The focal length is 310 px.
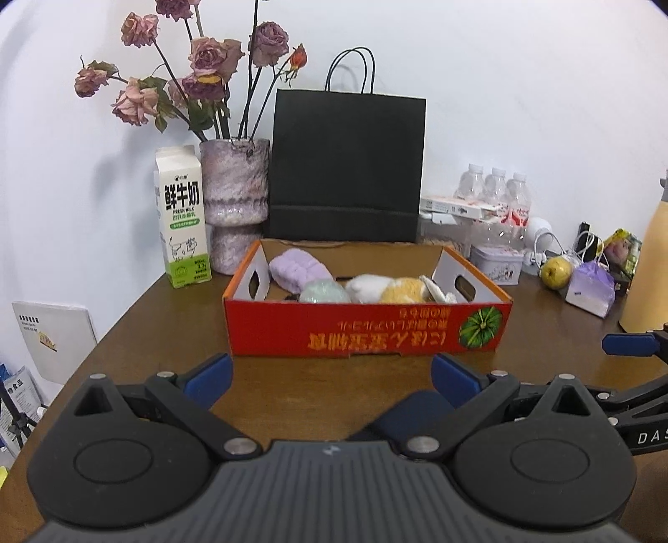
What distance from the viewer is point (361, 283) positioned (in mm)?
419

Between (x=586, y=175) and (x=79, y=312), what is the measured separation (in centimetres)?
147.0

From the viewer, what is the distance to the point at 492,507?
3.7 cm

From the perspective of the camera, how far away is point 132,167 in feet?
1.819

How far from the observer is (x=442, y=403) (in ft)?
0.734

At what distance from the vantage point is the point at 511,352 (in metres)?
0.349

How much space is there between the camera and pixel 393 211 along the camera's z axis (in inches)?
20.31

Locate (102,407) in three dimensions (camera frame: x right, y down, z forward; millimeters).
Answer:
(-72, 40, 72)

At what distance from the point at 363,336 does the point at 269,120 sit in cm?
46.6

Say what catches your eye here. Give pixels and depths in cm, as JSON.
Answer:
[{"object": "milk carton", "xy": [182, 217], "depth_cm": 45.4}, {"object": "rolled purple towel", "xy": [299, 270], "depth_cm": 46.0}, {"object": "brown table", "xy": [167, 334], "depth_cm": 35.7}, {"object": "red cardboard box", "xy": [368, 330], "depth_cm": 32.3}, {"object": "black paper bag", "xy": [347, 167], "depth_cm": 49.0}]

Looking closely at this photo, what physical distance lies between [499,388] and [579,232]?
885 millimetres

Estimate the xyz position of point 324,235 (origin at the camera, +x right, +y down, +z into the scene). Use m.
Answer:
(-0.014, -0.073, 0.526)

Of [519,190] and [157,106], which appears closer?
[157,106]

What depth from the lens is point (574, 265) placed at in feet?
1.683

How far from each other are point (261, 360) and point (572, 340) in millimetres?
448

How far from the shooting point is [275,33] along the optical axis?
0.340 metres

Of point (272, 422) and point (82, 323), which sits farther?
point (82, 323)

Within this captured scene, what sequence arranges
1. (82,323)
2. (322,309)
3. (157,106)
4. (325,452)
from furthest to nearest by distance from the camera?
1. (82,323)
2. (157,106)
3. (322,309)
4. (325,452)
